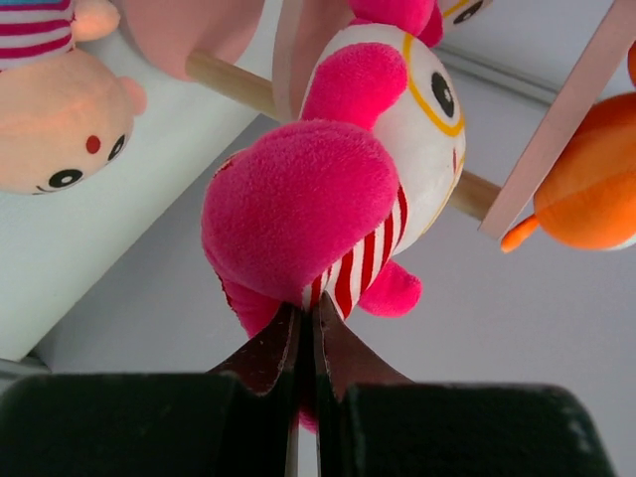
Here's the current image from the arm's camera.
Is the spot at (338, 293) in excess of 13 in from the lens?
no

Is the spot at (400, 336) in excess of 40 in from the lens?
no

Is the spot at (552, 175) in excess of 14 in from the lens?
no

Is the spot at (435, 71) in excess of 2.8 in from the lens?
yes

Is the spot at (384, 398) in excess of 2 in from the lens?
no

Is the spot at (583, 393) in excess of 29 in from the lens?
no

